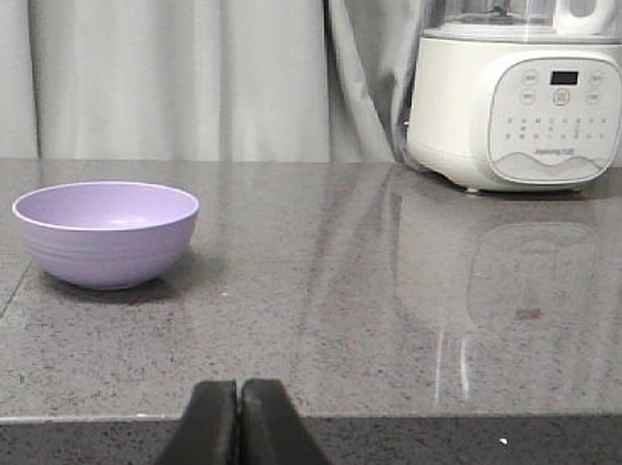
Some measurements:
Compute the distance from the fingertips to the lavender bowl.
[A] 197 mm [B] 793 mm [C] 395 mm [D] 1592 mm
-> [C] 395 mm
